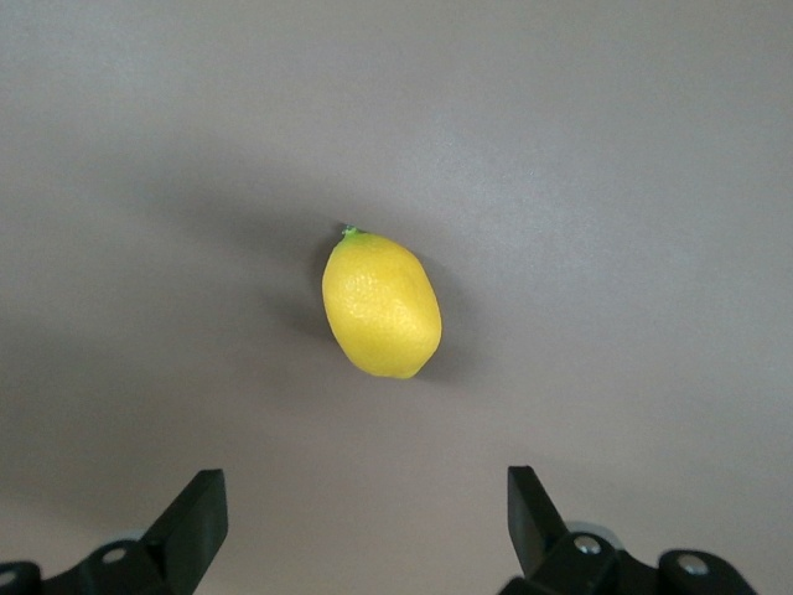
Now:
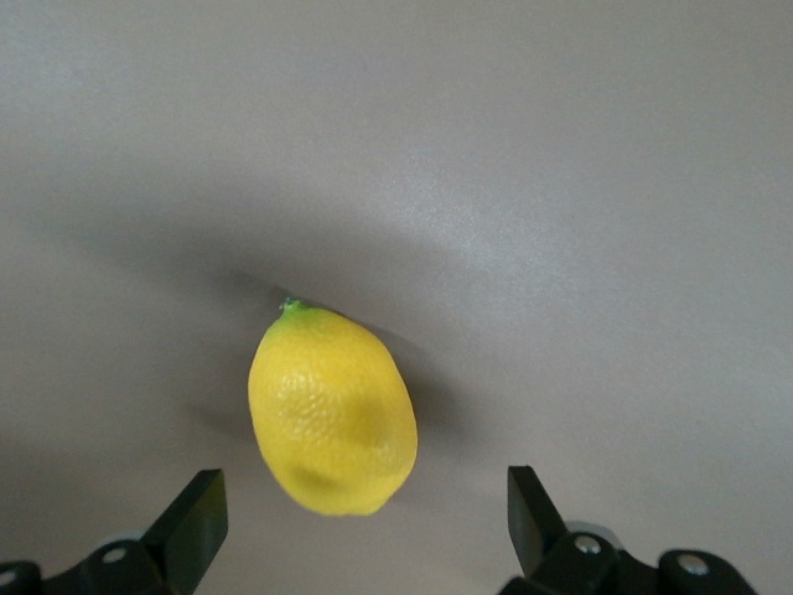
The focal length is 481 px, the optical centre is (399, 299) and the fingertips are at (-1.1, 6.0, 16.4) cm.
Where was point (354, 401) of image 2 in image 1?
[399, 292]
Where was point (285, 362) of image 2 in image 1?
[350, 266]
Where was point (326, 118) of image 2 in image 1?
[371, 92]
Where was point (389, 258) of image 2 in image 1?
[420, 198]
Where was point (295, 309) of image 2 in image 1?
[353, 233]
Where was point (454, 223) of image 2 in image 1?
[468, 171]
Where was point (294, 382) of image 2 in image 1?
[357, 279]
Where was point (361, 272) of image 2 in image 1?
[399, 207]
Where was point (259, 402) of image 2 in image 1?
[331, 293]
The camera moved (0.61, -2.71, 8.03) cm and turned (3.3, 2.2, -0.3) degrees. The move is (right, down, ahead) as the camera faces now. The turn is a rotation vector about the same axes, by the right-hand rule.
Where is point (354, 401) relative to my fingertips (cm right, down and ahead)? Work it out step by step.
Match in image 1: (399, 292)
Lens distortion: small
Corrected for the turn = (399, 292) rotated by (-3.3, -2.2, 0.3) degrees = (380, 320)
Parallax in y = 320 - 401 = -81 px
Pixels from centre = 320 - 299 = 21 px
Depth = (focal length * move down - pixels from centre * move ahead) / parallax = (481 * (-2.71) - 21 * 8.03) / (-81) = (-1303.51 - 168.63) / (-81) = -1472.14 / (-81) = 18.2 cm
Right of the camera = (x - centre x) * depth / focal length = (354 - 399) * 18.2 / 481 = -1.7 cm
Down from the camera = (y - centre y) * depth / focal length = (401 - 299) * 18.2 / 481 = 3.9 cm
Offset = (right, down, depth) - fingertips = (-1.7, 3.9, 18.2) - (-1.1, 6.0, 16.4) = (-0.6, -2.1, 1.8) cm
Between the fingers? no
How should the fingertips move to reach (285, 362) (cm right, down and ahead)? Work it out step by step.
Match in image 1: (350, 266)
Lens distortion: small
Corrected for the turn = (350, 266) rotated by (-3.3, -2.2, 0.3) degrees = (331, 293)
Parallax in y = 293 - 362 = -69 px
Pixels from centre = 293 - 299 = -6 px
Depth = (focal length * move down - pixels from centre * move ahead) / parallax = (481 * (-2.71) - (-6) * 8.03) / (-69) = (-1303.51 - (-48.18)) / (-69) = -1255.33 / (-69) = 18.2 cm
Right of the camera = (x - centre x) * depth / focal length = (285 - 399) * 18.2 / 481 = -4.3 cm
Down from the camera = (y - centre y) * depth / focal length = (362 - 299) * 18.2 / 481 = 2.4 cm
Offset = (right, down, depth) - fingertips = (-4.3, 2.4, 18.2) - (-1.1, 6.0, 16.4) = (-3.2, -3.6, 1.8) cm
Between the fingers? no
